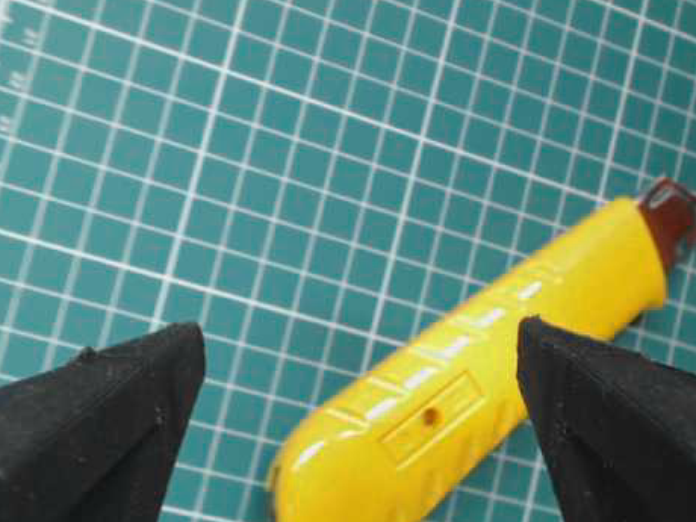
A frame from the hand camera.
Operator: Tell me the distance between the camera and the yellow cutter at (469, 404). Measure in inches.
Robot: 8.7
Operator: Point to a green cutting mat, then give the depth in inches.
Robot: (242, 117), 9.0 inches
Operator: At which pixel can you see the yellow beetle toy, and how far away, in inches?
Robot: not found
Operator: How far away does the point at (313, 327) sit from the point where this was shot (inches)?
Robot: 9.1
